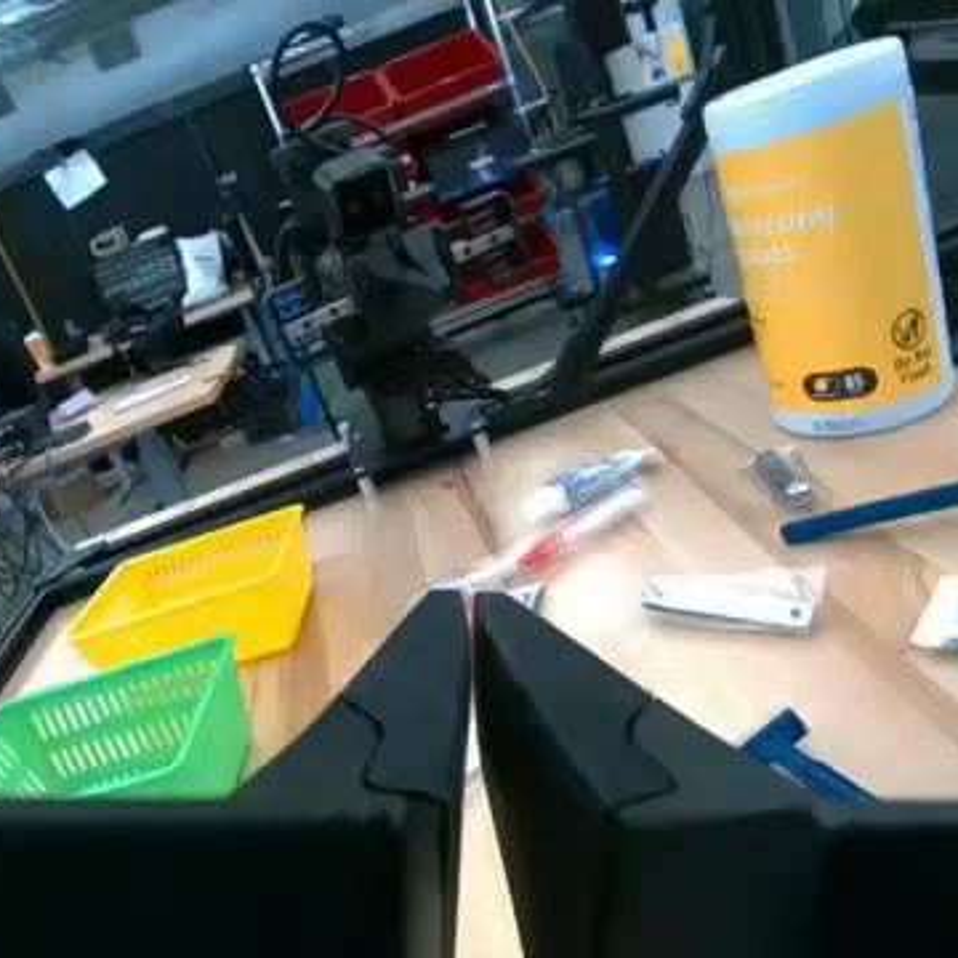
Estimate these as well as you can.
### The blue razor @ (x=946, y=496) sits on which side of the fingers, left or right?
The answer is right.

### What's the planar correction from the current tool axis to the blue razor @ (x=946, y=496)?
Go 0.250 m right and 0.087 m down.

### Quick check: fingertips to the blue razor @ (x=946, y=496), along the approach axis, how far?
0.283 m along the approach axis.

